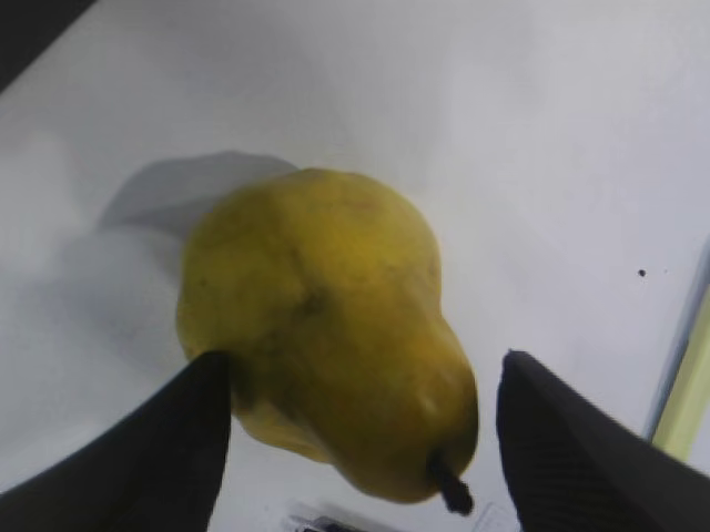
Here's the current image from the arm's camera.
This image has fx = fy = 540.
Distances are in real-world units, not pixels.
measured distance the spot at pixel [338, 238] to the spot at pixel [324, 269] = 0.8 cm
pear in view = Y
